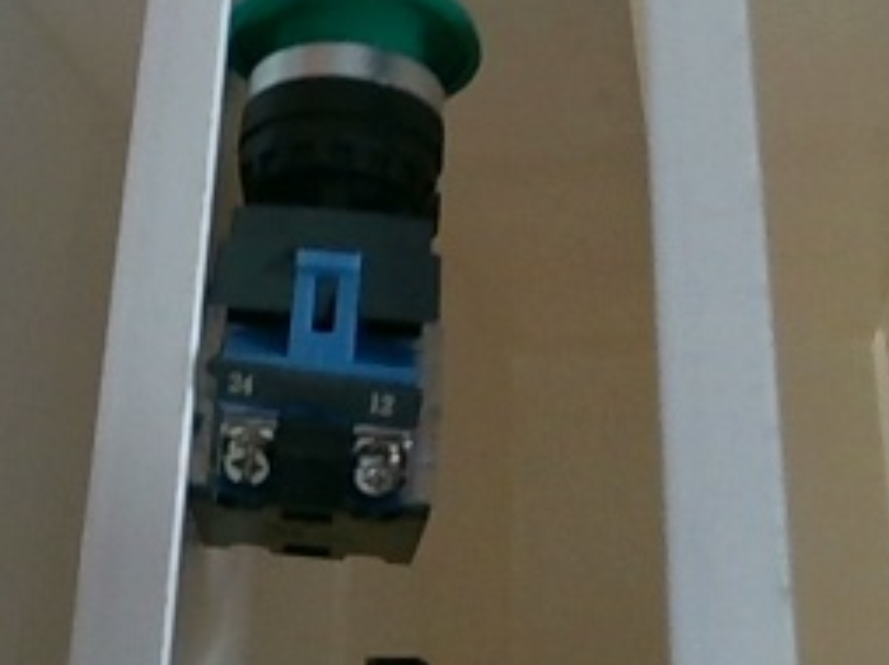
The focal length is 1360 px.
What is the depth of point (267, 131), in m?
0.187
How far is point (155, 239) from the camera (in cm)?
17.9
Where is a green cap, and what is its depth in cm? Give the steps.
Position in the image: (369, 5)
Endpoints: (231, 13), (479, 34)
Size in pixels = sqrt((479 - 231)^2 + (34 - 13)^2) = 249 px
Real size ≈ 3.6 cm
Depth = focal length * real size / size in pixels = 1360 * 3.6 / 249 = 19.7 cm
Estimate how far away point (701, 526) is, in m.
0.147
